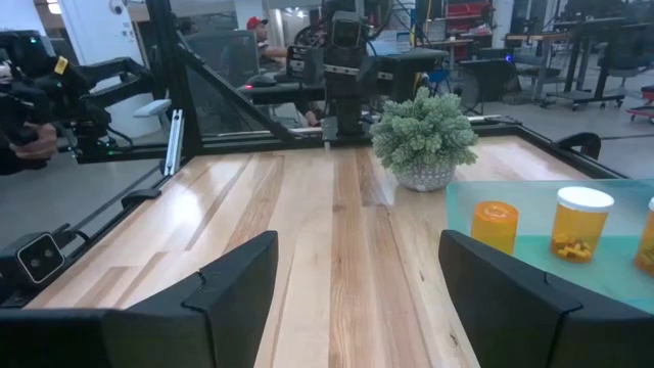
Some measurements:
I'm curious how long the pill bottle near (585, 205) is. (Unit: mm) It's 77 millimeters long.
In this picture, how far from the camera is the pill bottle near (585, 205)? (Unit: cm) Depth: 31.8 centimeters.
